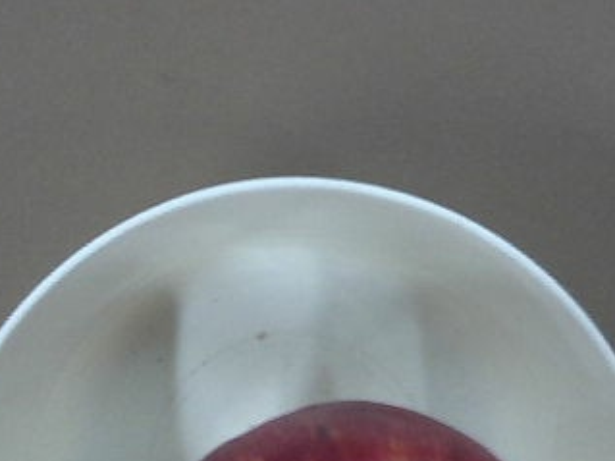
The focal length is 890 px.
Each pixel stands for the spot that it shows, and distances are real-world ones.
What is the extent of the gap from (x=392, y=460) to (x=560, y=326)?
1.64 inches

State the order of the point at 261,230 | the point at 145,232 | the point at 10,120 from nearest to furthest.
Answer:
the point at 145,232 < the point at 261,230 < the point at 10,120

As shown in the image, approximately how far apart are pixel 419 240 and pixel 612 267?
0.190 ft

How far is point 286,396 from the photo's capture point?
188mm

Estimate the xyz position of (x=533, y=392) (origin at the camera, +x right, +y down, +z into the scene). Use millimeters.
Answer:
(43, 31, 176)

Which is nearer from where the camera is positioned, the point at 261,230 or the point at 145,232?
the point at 145,232

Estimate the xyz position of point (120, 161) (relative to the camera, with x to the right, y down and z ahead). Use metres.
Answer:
(-0.041, -0.015, 0.193)

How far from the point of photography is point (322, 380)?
0.19 meters

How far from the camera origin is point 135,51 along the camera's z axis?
0.636 ft

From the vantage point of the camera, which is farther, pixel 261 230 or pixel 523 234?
pixel 523 234

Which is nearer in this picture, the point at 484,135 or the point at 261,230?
the point at 261,230

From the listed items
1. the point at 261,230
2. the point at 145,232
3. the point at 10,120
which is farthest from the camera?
the point at 10,120

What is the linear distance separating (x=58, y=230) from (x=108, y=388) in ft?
0.13

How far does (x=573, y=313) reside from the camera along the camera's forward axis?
15.9cm

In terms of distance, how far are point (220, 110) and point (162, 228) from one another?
5.2 centimetres

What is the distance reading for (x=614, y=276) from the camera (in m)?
0.20

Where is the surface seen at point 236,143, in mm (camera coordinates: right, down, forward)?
(-16, -19, 195)

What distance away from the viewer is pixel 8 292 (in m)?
0.19

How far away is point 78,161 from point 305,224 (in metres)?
0.06

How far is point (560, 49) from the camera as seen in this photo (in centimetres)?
20.0

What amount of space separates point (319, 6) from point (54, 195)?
0.234 feet

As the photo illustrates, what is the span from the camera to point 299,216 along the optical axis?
164 millimetres

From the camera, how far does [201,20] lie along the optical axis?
0.20 m
